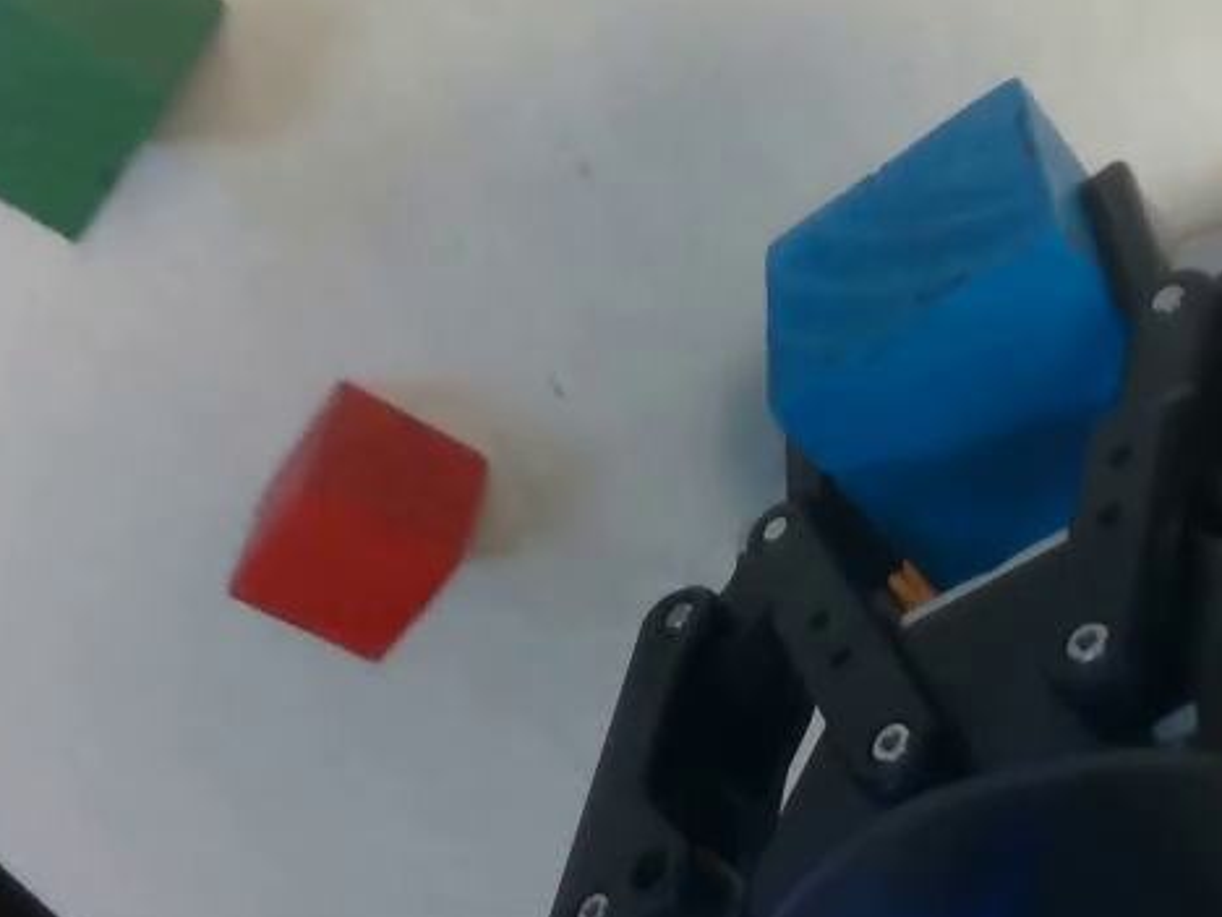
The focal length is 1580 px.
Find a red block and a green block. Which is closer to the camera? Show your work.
Red block: pixel (364, 523), depth ≈ 42.5 cm
Green block: pixel (69, 35), depth ≈ 33.7 cm
Compare the depths: 33.7 < 42.5
Answer: green block
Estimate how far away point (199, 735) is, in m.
0.55
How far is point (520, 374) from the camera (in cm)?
45.4
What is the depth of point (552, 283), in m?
0.43
